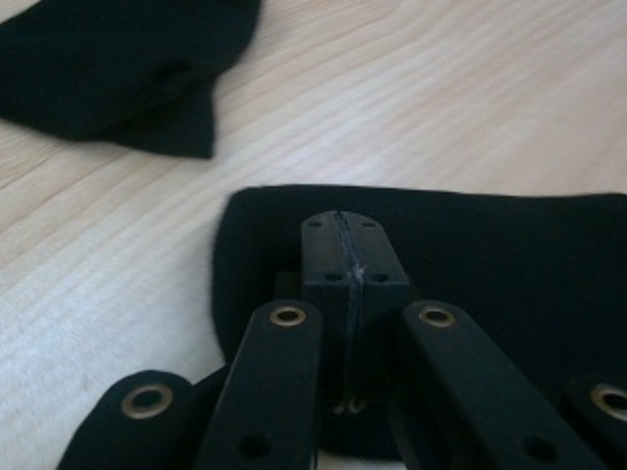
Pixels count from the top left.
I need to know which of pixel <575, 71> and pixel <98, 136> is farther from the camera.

Pixel <575, 71> is the farther one.

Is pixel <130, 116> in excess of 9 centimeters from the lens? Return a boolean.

True

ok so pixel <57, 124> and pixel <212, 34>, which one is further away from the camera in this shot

Pixel <212, 34> is the more distant one.

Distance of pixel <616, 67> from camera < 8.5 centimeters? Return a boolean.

False

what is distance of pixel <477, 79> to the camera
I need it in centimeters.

Estimated at 18.2 centimeters.

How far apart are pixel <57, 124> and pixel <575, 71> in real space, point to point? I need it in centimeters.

About 21.1 centimeters, straight-line.

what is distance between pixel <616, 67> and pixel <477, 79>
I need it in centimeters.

My estimate is 7.1 centimeters.

